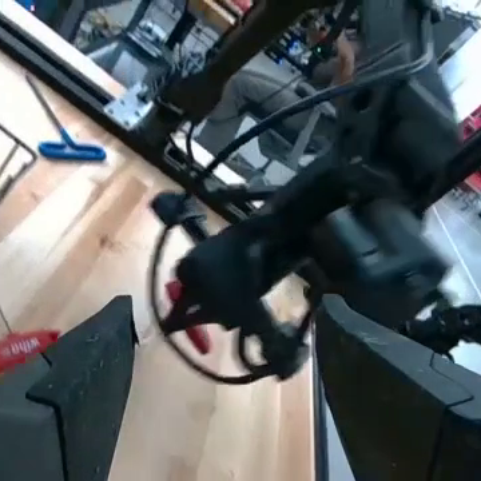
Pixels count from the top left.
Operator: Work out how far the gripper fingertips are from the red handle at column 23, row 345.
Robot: 28 centimetres
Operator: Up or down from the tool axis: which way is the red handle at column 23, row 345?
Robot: down
